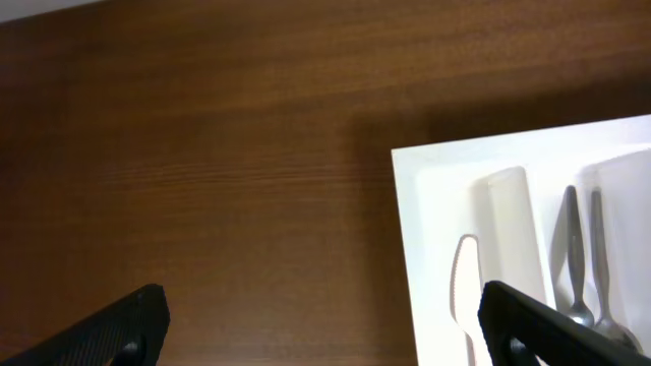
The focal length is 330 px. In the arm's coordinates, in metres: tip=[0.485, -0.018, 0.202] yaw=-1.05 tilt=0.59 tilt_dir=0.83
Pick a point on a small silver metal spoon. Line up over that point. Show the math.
Small silver metal spoon: pixel (604, 325)
Spot straight below the gripper: (372, 245)
Gap right in the image ≈ 0.181 m
Gap up in the image ≈ -0.059 m
Image right, in the arm's axes = (cos(yaw), sin(yaw)) = (cos(-1.05), sin(-1.05)) = (0.498, -0.867)
Image up, in the arm's axes = (-sin(yaw), cos(yaw)) = (0.867, 0.498)
Move = gap right × image right + gap up × image up = 0.181 × (0.498, -0.867) + (-0.059) × (0.867, 0.498) = (0.039, -0.186) m
Target = tip + move = (0.485, -0.018) + (0.039, -0.186) = (0.524, -0.204) m
Distance to move = √(0.039² + (-0.186)²) = 0.190 m
Lined up before the move (within 0.02 m)? 0.190 ≥ 0.02, so no
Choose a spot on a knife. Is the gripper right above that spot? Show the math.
Knife: pixel (466, 280)
Spot straight below the gripper: (372, 245)
Gap right in the image ≈ 0.079 m
Gap up in the image ≈ -0.027 m
Image right, in the arm's axes = (cos(yaw), sin(yaw)) = (cos(-1.05), sin(-1.05)) = (0.498, -0.867)
Image up, in the arm's axes = (-sin(yaw), cos(yaw)) = (0.867, 0.498)
Move = gap right × image right + gap up × image up = 0.079 × (0.498, -0.867) + (-0.027) × (0.867, 0.498) = (0.016, -0.082) m
Target = tip + move = (0.485, -0.018) + (0.016, -0.082) = (0.501, -0.100) m
Distance to move = √(0.016² + (-0.082)²) = 0.084 m
Lined up (within 0.02 m)? 0.084 ≥ 0.02, so no
